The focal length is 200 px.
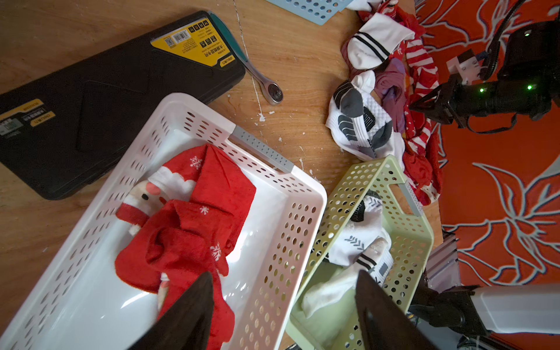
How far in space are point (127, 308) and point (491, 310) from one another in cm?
52.7

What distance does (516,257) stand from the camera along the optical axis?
51.8cm

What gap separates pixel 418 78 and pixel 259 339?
653mm

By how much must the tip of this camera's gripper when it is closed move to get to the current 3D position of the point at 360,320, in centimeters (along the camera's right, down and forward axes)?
(3.6, 1.5, -0.4)

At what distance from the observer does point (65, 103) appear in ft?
0.599

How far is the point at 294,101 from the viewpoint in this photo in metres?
0.342

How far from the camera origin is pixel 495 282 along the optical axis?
1.825 ft

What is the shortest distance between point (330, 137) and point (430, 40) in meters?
0.569

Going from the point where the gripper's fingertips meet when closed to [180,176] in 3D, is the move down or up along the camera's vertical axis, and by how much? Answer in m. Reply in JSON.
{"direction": "up", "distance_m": 0.042}

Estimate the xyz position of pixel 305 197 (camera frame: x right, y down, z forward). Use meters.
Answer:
(0.032, 0.037, 0.282)

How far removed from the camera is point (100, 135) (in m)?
0.194

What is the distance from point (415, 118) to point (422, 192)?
17.8 centimetres

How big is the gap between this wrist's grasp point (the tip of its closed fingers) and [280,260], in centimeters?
18.7

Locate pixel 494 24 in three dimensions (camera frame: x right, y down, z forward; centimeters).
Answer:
(55.4, -35.5, 51.2)

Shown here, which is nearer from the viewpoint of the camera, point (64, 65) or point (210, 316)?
point (210, 316)

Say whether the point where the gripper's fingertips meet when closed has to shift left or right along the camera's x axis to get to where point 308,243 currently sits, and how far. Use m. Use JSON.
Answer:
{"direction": "right", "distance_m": 0.031}

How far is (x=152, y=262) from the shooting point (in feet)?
0.550

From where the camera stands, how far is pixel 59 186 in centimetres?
17.7

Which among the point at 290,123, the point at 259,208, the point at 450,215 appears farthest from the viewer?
the point at 450,215

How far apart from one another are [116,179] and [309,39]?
36.6cm

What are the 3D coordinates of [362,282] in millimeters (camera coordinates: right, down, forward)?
(36, 48, 88)

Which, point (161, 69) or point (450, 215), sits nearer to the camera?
point (161, 69)

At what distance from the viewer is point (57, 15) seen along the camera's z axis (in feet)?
0.658

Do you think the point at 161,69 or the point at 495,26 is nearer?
the point at 161,69

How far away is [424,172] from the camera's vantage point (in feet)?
1.474

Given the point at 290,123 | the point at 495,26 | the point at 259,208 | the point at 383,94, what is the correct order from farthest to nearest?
1. the point at 495,26
2. the point at 383,94
3. the point at 290,123
4. the point at 259,208

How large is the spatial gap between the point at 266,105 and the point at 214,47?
0.333ft
